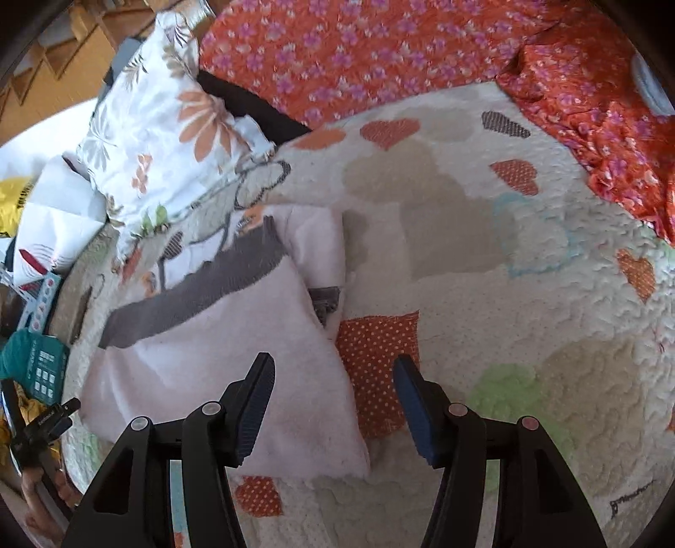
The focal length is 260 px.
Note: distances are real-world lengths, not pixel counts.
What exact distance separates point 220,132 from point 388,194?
12.32 inches

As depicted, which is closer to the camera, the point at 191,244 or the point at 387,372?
the point at 387,372

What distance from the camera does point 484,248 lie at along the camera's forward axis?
0.192m

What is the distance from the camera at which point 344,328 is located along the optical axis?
0.665 ft

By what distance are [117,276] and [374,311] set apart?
57.6 centimetres

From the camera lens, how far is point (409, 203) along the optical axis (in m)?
0.241

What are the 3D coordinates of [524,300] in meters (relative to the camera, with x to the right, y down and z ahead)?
(0.145, 0.008, 0.159)

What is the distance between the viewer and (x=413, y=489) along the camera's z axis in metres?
0.121

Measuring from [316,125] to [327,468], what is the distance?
1.729ft

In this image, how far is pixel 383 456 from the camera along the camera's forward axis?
0.460ft

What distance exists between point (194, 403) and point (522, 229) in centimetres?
33.1

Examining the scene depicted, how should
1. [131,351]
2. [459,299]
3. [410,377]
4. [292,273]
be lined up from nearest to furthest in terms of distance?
1. [410,377]
2. [459,299]
3. [292,273]
4. [131,351]

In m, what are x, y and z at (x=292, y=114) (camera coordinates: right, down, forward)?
(-0.079, -0.336, 0.408)

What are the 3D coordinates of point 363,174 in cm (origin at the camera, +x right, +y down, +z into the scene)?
(3.5, -13.5, 28.1)

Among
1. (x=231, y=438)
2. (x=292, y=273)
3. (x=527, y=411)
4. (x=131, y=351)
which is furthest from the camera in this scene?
(x=131, y=351)

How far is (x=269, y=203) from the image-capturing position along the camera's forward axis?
32.0 centimetres

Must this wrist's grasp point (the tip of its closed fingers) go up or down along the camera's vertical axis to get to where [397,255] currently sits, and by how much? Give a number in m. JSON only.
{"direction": "up", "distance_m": 0.067}

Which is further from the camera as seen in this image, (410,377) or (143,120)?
(143,120)

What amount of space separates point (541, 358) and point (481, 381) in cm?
4.9

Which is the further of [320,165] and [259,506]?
[320,165]

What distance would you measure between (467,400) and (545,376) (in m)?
0.061

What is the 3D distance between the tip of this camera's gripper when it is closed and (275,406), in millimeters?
56

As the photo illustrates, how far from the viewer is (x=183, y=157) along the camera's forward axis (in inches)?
13.85

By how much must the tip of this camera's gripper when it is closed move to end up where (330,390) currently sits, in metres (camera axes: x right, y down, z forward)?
(-0.003, 0.022, 0.014)

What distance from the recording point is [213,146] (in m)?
0.358

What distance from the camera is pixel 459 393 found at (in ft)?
0.479

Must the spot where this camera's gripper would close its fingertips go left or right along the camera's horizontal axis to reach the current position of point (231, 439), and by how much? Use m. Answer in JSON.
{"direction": "left", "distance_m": 0.032}
